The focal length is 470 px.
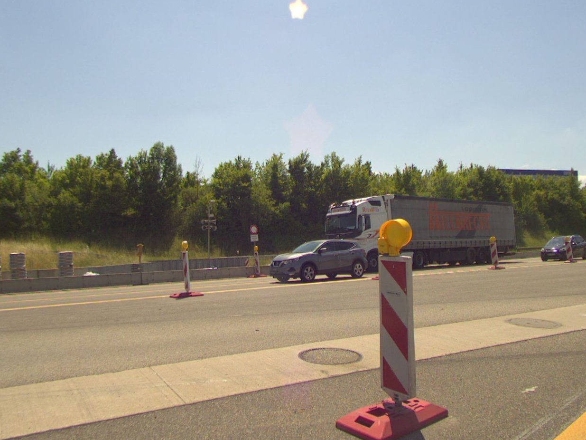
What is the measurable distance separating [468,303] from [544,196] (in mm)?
78217

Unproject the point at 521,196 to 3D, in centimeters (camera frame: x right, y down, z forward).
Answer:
(3647, -372, 7765)

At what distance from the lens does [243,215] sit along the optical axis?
52344 mm

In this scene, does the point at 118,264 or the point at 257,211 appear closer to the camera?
the point at 118,264

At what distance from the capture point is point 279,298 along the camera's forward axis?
1177 cm

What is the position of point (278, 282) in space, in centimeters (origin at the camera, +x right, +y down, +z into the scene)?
(-55, 224, 1772)

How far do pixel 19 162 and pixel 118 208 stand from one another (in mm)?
12884

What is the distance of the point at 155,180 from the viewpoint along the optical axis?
51573mm

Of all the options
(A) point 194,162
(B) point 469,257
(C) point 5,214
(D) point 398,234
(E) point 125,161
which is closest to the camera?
(D) point 398,234

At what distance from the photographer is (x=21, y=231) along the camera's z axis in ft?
142

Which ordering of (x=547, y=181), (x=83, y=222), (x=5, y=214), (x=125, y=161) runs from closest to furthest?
(x=5, y=214) < (x=83, y=222) < (x=125, y=161) < (x=547, y=181)

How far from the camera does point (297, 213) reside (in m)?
54.8

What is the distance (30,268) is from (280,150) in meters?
34.9

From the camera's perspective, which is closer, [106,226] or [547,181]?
[106,226]

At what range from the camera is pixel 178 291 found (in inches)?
581

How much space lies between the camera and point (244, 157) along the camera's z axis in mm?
55370

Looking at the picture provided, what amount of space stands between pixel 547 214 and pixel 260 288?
7704cm

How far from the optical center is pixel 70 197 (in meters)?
45.9

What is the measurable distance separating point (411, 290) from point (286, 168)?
45.5 metres

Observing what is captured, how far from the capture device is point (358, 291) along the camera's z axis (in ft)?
43.5

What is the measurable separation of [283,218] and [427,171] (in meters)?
30.7

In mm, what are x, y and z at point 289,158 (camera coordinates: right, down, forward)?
(-430, -7149, 56924)
